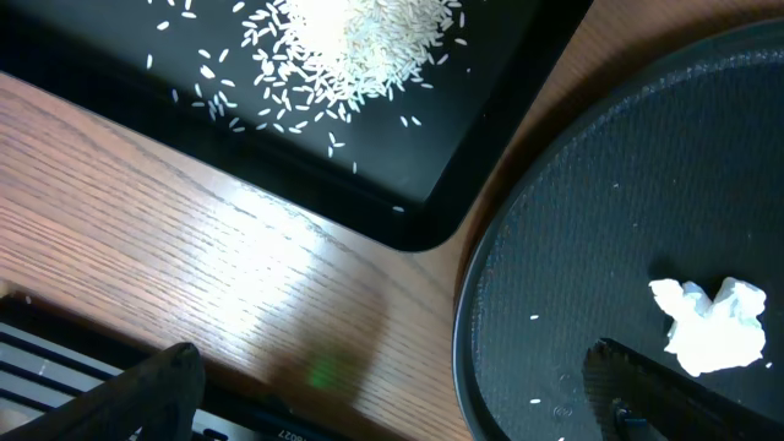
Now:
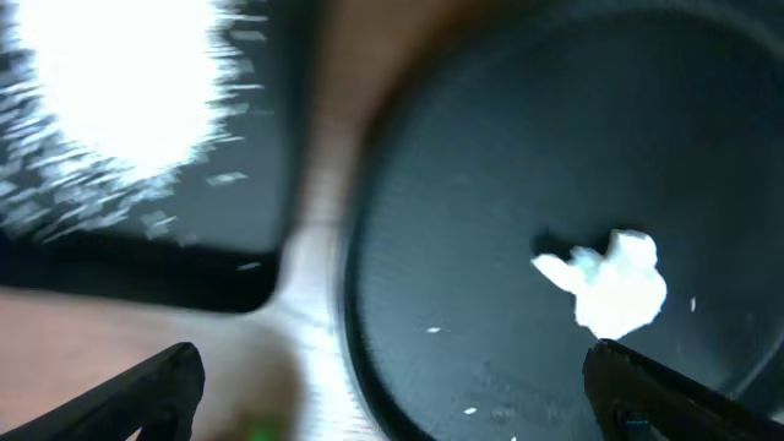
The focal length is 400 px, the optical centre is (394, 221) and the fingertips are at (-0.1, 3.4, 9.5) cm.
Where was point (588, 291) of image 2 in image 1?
[691, 322]
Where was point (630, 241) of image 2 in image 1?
[743, 291]
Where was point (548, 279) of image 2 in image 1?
[654, 301]
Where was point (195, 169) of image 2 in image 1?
[376, 104]
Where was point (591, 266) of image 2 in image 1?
[702, 301]
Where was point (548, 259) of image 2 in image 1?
[669, 283]
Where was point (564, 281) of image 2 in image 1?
[670, 306]
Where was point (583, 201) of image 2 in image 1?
[712, 243]
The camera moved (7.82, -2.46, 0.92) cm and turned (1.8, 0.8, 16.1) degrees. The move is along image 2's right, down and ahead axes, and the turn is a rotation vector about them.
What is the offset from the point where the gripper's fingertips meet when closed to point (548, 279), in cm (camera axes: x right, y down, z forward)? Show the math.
Same point in image 1: (654, 301)
Lens distortion: small
Corrected for the turn = (654, 301) rotated by (-1.8, -0.8, -16.1) degrees = (661, 239)
Disparity in x = 661 − 548 = 113 px
Pixels from centre = 661 − 394 = 267 px
Depth = (focal length × move right − pixels from centre × move ahead) / disparity = (400 × 7.82 − 267 × 0.92) / 113 = (3128 − 245.64) / 113 = 2882.36 / 113 = 25.5 cm
Right of the camera = (x − centre x) × depth / focal length = (548 − 394) × 25.5 / 400 = 9.8 cm
Down from the camera = (y − centre y) × depth / focal length = (279 − 221) × 25.5 / 400 = 3.7 cm
From the fingertips = (right, down, depth) − fingertips = (9.8, 3.7, 25.5) − (-0.1, 3.4, 9.5) = (9.9, 0.3, 16.0) cm
Would the fingertips close on that exact spot? no
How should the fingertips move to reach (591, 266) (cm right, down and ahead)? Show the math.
Same point in image 1: (702, 301)
Lens distortion: small
Corrected for the turn = (702, 301) rotated by (-1.8, -0.8, -16.1) degrees = (706, 226)
Disparity in x = 706 − 591 = 115 px
Pixels from centre = 706 − 394 = 312 px
Depth = (focal length × move right − pixels from centre × move ahead) / disparity = (400 × 7.82 − 312 × 0.92) / 115 = (3128 − 287.04) / 115 = 2840.96 / 115 = 24.7 cm
Right of the camera = (x − centre x) × depth / focal length = (591 − 394) × 24.7 / 400 = 12.2 cm
Down from the camera = (y − centre y) × depth / focal length = (266 − 221) × 24.7 / 400 = 2.8 cm
From the fingertips = (right, down, depth) − fingertips = (12.2, 2.8, 24.7) − (-0.1, 3.4, 9.5) = (12.3, -0.6, 15.2) cm
Would the fingertips close on that exact spot? no
